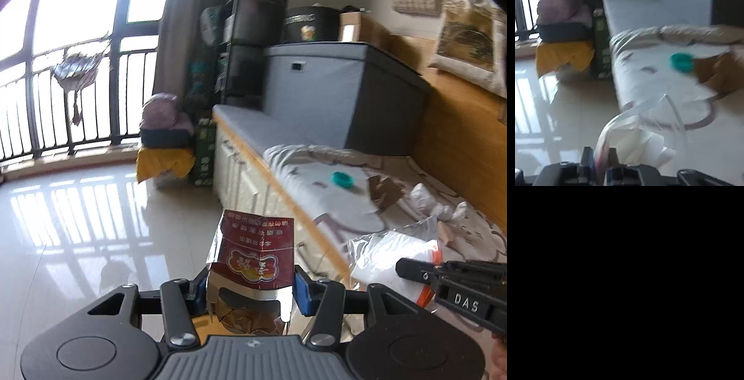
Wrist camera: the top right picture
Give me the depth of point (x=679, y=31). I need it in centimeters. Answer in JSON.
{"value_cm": 56.9}

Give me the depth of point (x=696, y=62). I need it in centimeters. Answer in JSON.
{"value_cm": 37.0}

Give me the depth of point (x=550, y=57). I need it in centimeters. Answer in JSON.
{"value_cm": 140.9}

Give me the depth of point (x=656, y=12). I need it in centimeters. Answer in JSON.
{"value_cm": 86.6}

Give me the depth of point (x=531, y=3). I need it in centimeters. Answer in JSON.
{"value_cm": 185.8}

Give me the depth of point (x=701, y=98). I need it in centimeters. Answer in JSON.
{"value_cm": 37.0}

